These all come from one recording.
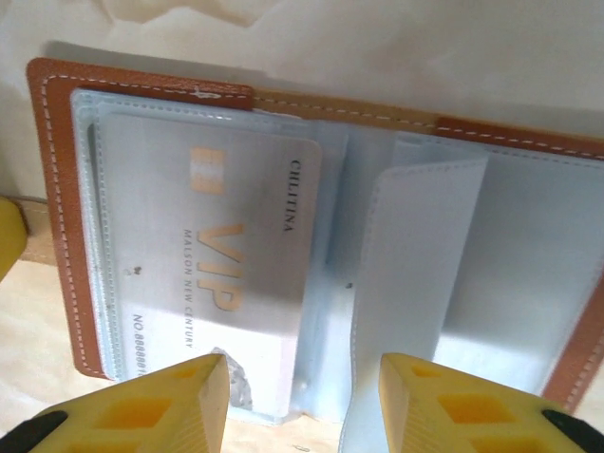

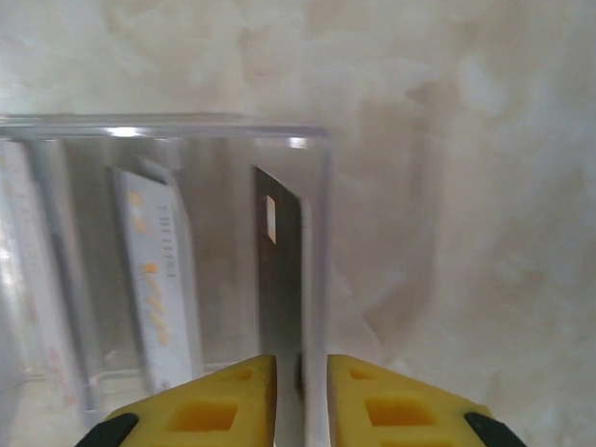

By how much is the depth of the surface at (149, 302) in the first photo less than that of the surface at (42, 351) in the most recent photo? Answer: 4.7 centimetres
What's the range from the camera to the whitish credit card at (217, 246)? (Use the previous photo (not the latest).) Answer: about 9.8 centimetres
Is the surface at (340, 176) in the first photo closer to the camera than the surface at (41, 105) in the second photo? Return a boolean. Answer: true
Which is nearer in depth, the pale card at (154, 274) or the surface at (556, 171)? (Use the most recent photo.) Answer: the pale card at (154, 274)
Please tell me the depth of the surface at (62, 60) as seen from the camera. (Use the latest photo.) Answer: about 12.7 centimetres
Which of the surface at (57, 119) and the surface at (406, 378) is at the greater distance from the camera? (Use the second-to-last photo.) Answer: the surface at (57, 119)
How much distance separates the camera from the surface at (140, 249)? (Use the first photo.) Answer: about 10.3 centimetres
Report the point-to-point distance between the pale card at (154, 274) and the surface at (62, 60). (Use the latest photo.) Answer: about 8.3 centimetres
